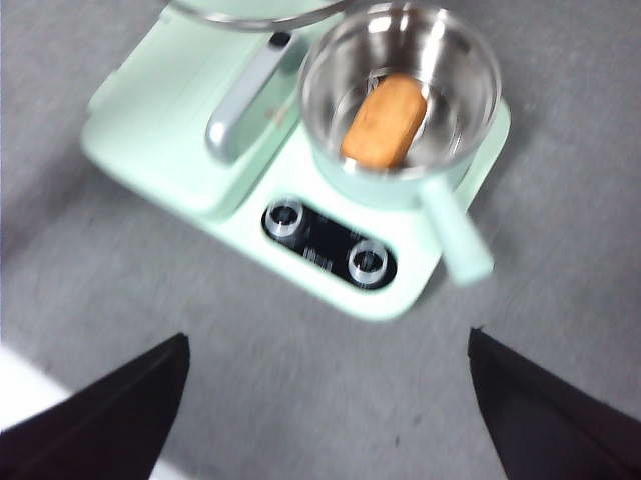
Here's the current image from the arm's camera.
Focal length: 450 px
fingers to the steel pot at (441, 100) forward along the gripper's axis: 29.3 cm
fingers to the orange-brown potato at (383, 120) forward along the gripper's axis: 25.0 cm
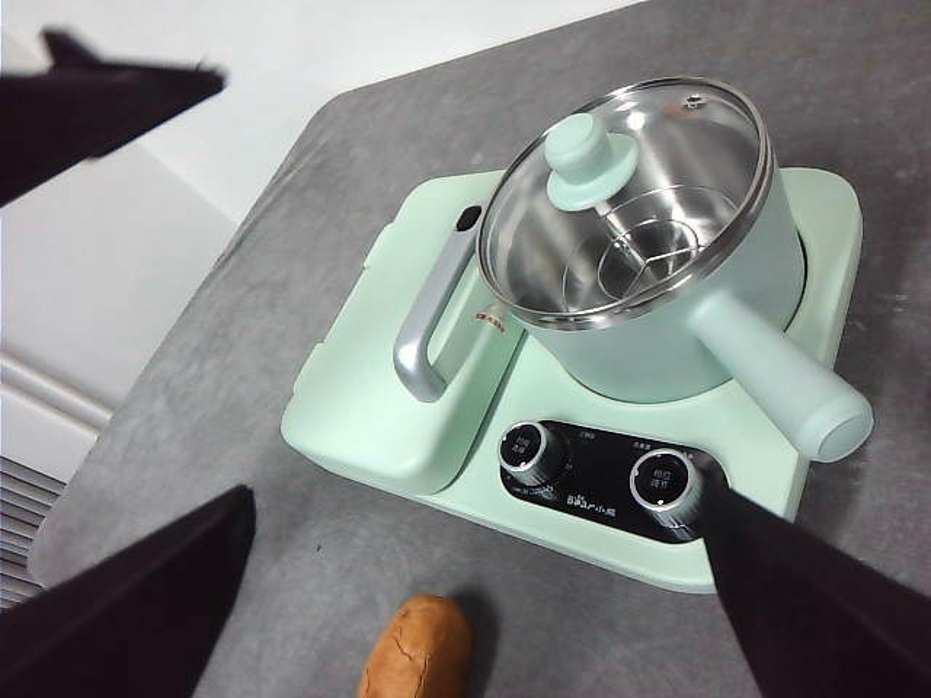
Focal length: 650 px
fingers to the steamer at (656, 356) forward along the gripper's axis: 19.3 cm
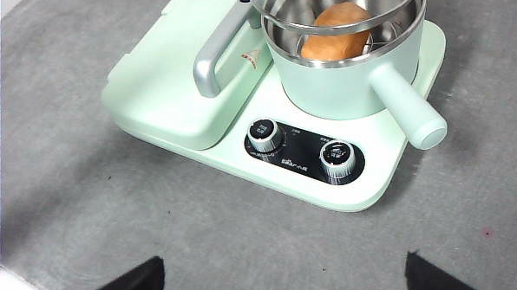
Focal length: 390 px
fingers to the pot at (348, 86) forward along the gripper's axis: 26.6 cm
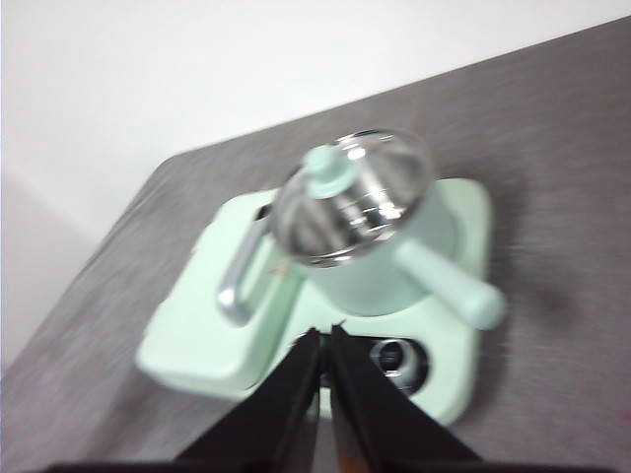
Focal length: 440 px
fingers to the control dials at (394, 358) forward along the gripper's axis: 17.9 cm
